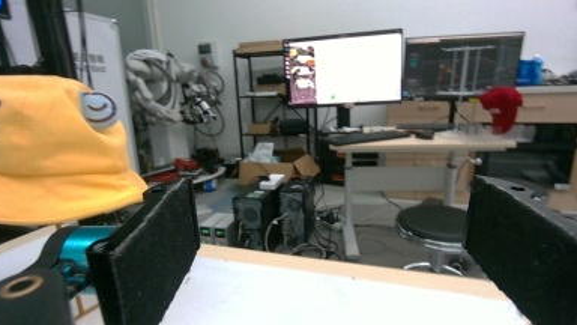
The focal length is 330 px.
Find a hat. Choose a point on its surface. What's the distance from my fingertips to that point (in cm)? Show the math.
Where the fingertips would meet: at (321, 199), depth ≈ 11.2 cm
Hat: at (501, 100), depth ≈ 137.9 cm
Ahead = object depth - fingertip depth = 137.9 - 11.2 = 126.7 cm
Right of the fingertips ≈ 86.2 cm
Down from the fingertips ≈ -34.6 cm
Straight-line distance = √(ahead² + right² + down²) = √(126.7² + 86.2² + (-34.6)²) = 157.1 cm
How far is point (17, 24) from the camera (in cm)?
124.6
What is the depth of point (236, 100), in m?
3.128
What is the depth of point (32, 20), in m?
1.153
